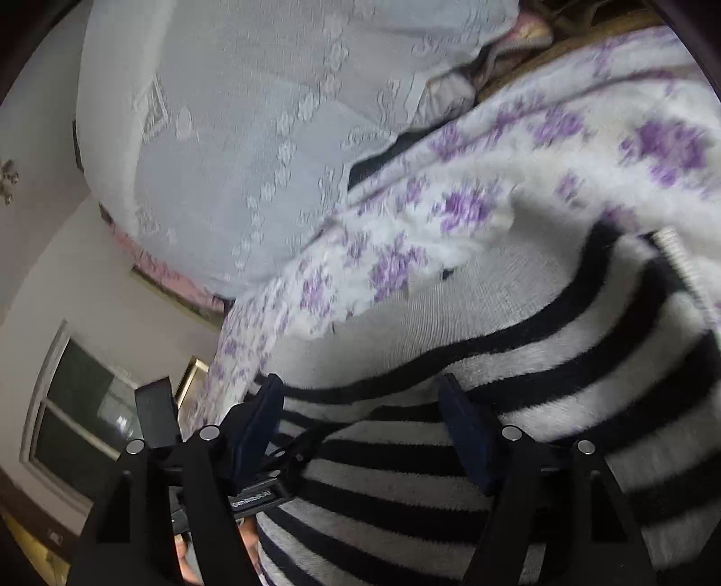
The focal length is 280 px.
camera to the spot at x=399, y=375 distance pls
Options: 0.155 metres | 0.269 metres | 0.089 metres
0.155 metres

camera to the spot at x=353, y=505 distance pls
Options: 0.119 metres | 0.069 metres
0.119 metres

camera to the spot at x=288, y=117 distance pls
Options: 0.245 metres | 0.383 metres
0.383 metres

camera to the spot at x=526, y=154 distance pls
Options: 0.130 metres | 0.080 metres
0.130 metres

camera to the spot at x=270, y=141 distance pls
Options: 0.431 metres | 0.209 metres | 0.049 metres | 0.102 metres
0.431 metres

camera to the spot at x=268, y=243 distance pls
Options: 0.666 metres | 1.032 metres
0.666 metres

